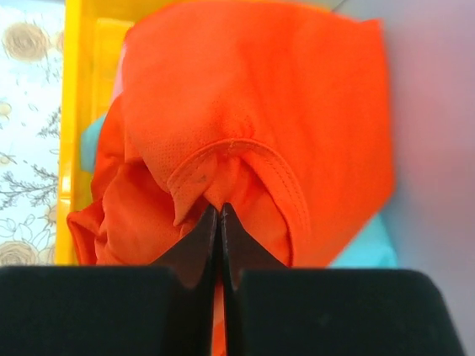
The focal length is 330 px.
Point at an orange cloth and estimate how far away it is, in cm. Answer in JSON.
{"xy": [251, 106], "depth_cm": 15.8}
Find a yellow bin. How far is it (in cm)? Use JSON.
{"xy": [107, 0], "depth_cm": 28.1}
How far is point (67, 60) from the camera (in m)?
0.255
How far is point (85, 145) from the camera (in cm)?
26.1
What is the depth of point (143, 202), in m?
0.157
